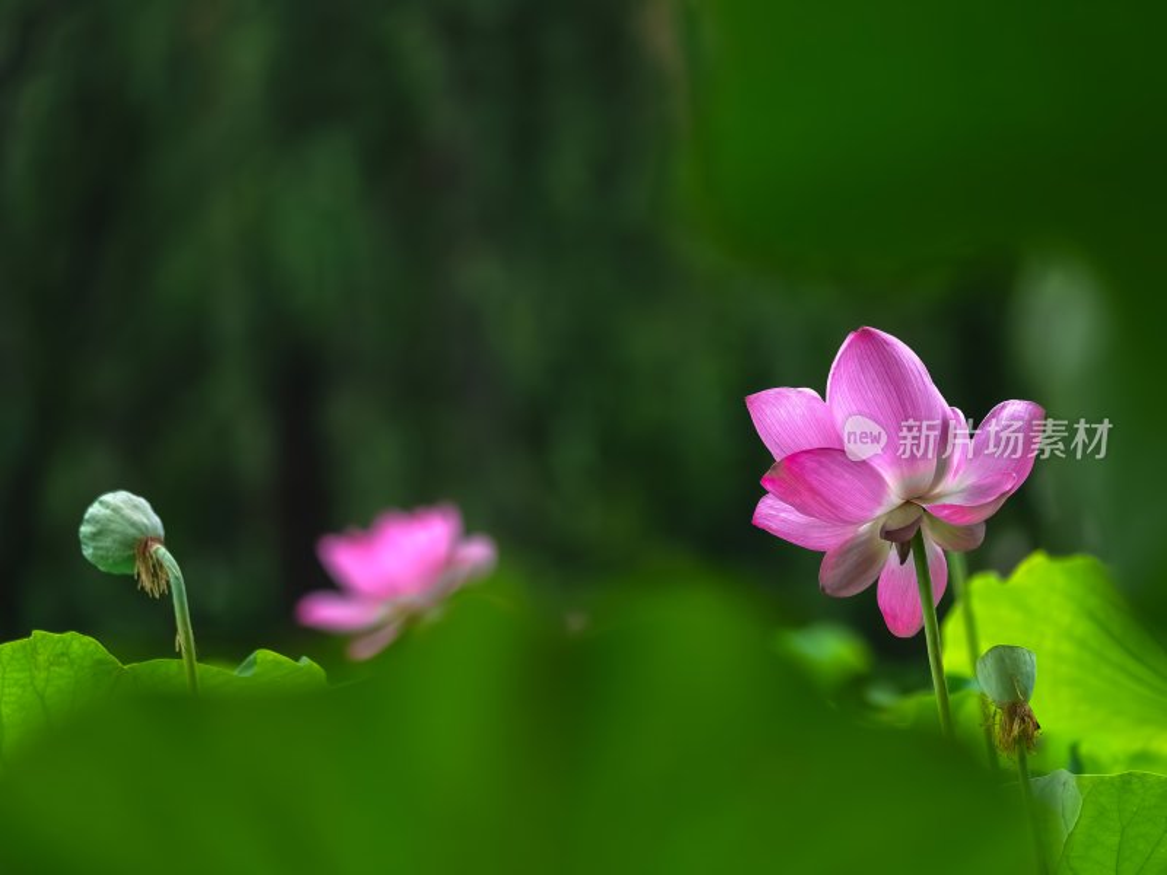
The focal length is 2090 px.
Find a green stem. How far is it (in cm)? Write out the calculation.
Pixel: (972, 642)
Opposite edges: (954, 554), (995, 767)
Size in pixels = √((995 − 954)² + (767 − 554)²) = 217 px
Real size ≈ 15.7 cm
Distance = focal length × real size / size in pixels = 2090 × 15.7 / 217 = 151.2 cm
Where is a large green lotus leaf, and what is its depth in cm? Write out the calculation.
Pixel: (232, 681)
Opposite edges: (130, 677), (324, 675)
Size in pixels = √((324 − 130)² + (677 − 675)²) = 194 px
Real size ≈ 11.5 cm
Distance = focal length × real size / size in pixels = 2090 × 11.5 / 194 = 123.9 cm
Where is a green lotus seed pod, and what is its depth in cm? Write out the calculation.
Pixel: (118, 533)
Opposite edges: (99, 568), (137, 496)
Size in pixels = √((137 − 99)² + (568 − 496)²) = 81 px
Real size ≈ 5.0 cm
Distance = focal length × real size / size in pixels = 2090 × 5.0 / 81 = 129.0 cm
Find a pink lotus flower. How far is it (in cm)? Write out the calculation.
Pixel: (883, 480)
Opposite edges: (766, 445), (1005, 498)
Size in pixels = √((1005 − 766)² + (498 − 445)²) = 245 px
Real size ≈ 15.0 cm
Distance = focal length × real size / size in pixels = 2090 × 15.0 / 245 = 128.0 cm
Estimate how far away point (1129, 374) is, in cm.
65.9
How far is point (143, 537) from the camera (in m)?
1.304
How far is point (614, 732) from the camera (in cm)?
81.3
